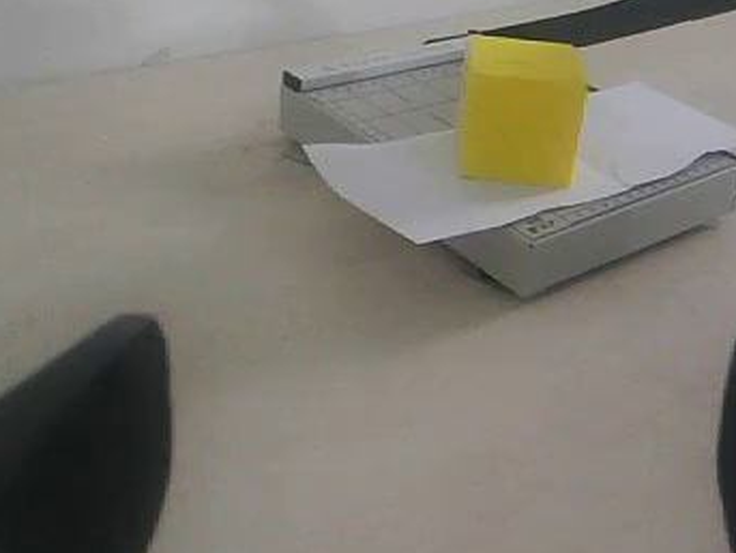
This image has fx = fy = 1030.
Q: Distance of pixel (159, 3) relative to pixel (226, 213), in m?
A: 0.225 metres
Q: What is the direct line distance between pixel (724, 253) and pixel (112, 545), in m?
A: 0.517 metres
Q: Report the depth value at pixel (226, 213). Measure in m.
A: 0.573 metres
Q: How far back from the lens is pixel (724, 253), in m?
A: 0.572 metres
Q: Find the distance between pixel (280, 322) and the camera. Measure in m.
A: 0.493 metres
